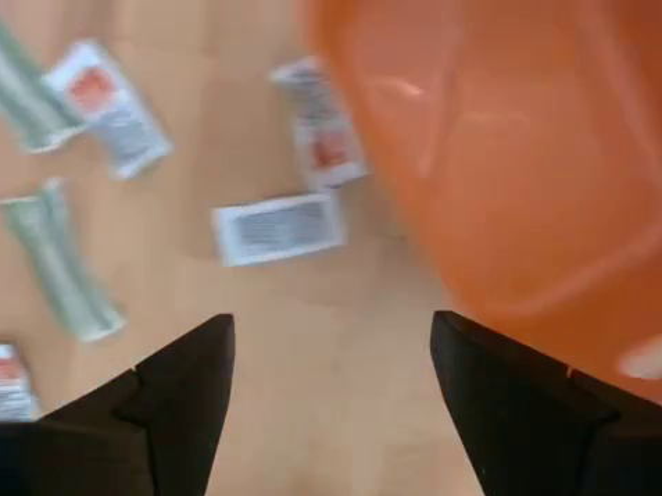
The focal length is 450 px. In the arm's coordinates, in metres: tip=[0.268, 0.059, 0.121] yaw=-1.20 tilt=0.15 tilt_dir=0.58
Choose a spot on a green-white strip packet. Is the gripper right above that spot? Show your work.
Green-white strip packet: pixel (38, 214)
Where the gripper would land: (316, 238)
Gap right in the picture: about -0.143 m
Gap up in the picture: about 0.011 m
Picture right, in the arm's axes = (cos(yaw), sin(yaw)) = (cos(-1.20), sin(-1.20)) = (0.362, -0.932)
Picture up, in the arm's axes = (-sin(yaw), cos(yaw)) = (0.932, 0.362)
Move = gap right * picture right + gap up * picture up = -0.143 * (0.362, -0.932) + 0.011 * (0.932, 0.362) = (-0.042, 0.137) m
New position = tip + move = (0.268, 0.059) + (-0.042, 0.137) = (0.226, 0.196) m
Length of the move = sqrt((-0.042)^2 + 0.137^2) = 0.143 m
Lined up (within 0.02 m)? 0.143 >= 0.02, so no
